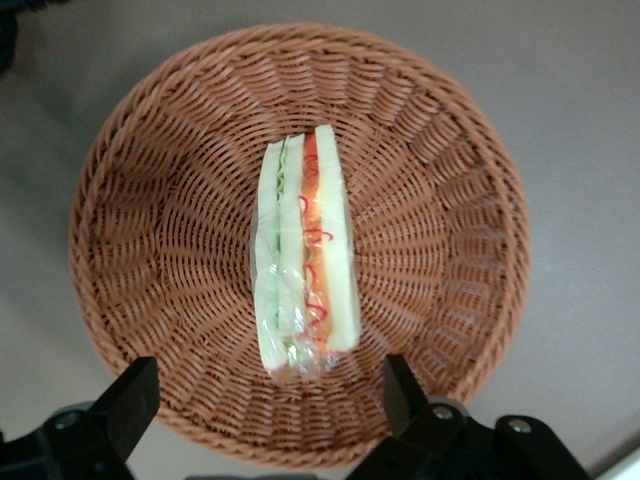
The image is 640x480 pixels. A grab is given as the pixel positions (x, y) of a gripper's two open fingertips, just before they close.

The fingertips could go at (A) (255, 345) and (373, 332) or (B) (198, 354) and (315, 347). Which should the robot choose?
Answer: A

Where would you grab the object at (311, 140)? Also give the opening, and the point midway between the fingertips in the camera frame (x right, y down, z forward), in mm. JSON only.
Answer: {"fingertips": [[241, 284], [363, 284]], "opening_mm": 65, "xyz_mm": [-11, 21, 207]}

